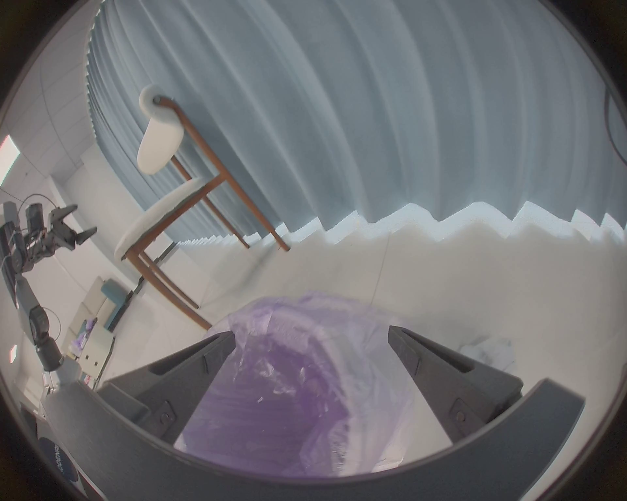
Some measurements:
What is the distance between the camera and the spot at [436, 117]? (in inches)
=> 9.0 in
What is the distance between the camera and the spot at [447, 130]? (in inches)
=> 9.6 in
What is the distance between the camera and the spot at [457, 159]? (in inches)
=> 11.1 in
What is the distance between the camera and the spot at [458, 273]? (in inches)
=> 11.9 in
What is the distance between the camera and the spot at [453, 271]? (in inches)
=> 12.4 in
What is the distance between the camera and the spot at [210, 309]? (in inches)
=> 27.3 in
